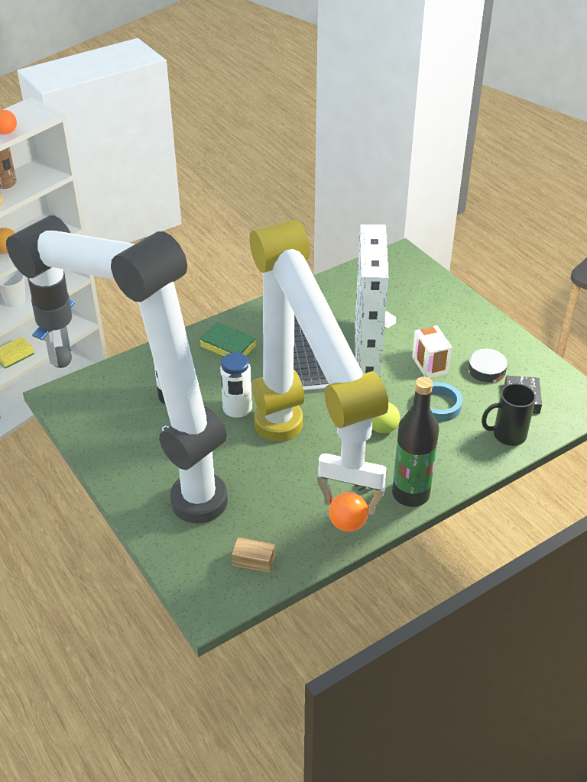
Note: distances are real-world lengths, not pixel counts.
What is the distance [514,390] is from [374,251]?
1.354ft

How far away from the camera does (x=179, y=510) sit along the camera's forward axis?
6.377 ft

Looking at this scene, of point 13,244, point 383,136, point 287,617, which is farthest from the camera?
point 383,136

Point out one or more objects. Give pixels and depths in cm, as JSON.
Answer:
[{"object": "bottle", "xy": [416, 449], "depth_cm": 187.6}, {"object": "sponge", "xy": [227, 340], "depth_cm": 231.8}]

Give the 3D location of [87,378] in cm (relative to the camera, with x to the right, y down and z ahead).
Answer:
(-46.5, -2.8, 226.4)

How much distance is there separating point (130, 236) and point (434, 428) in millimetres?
2408

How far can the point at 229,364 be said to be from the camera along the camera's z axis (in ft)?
6.841

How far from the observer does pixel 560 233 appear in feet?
13.300

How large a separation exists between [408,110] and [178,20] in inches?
125.96

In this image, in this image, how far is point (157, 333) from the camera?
5.566 ft

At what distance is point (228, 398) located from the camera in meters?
2.129

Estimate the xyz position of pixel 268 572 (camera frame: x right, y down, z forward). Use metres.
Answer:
(-0.046, 0.338, 1.871)

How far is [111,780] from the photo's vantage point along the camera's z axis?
2.392m

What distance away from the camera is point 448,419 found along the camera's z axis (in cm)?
216.1

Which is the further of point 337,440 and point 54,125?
point 54,125

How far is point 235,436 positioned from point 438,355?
0.486m

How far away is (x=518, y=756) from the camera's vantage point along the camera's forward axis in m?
1.940

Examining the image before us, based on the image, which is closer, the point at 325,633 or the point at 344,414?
the point at 344,414
